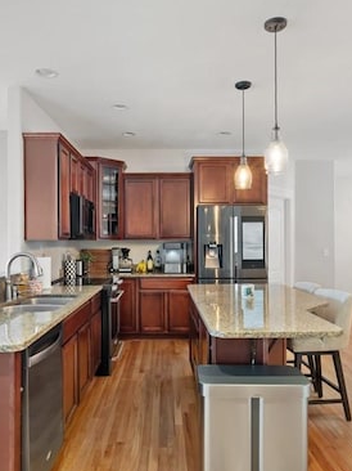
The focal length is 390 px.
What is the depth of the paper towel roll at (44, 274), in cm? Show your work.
Edges: (43, 256), (47, 288)
Actual size: about 29.3 cm
Apparent size = sqrt((47 - 43)^2 + (288 - 256)^2) = 32 px
Distance from the camera = focal length * actual size / apparent size = 390 * 29.3 / 32 = 357.1 cm
